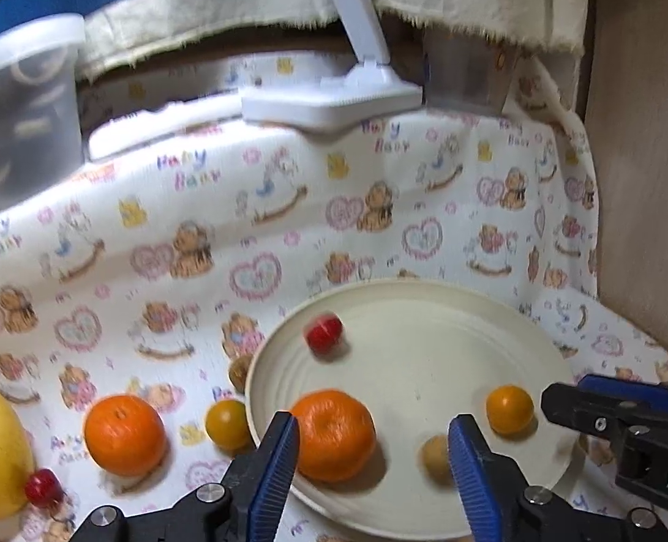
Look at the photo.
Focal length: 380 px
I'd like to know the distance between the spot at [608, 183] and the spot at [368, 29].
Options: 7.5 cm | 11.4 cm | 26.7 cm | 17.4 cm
26.7 cm
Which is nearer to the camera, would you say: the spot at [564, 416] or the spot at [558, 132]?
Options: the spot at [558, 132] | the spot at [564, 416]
the spot at [564, 416]
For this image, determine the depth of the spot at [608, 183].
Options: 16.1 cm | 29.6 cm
29.6 cm
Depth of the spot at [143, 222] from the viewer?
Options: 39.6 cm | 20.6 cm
20.6 cm
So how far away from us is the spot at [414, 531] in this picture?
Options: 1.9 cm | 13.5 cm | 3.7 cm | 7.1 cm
13.5 cm
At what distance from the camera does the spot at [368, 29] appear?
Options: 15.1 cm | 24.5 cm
24.5 cm
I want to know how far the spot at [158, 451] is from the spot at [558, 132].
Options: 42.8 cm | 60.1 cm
42.8 cm
